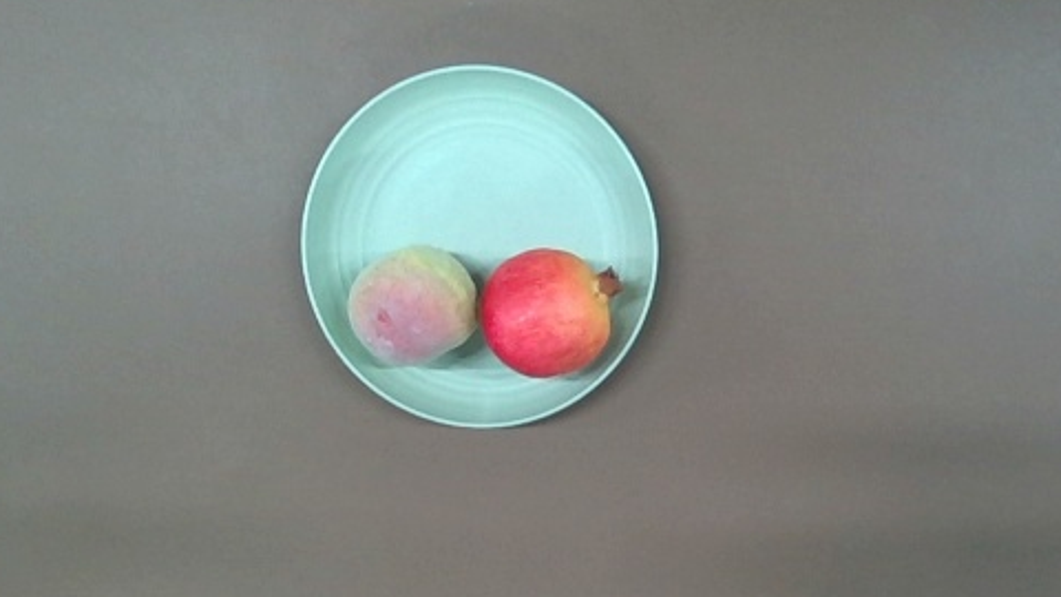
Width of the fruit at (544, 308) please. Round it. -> 8 cm
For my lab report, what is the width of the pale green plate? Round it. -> 23 cm
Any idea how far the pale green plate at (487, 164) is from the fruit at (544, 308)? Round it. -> 12 cm
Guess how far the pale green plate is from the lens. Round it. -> 55 cm
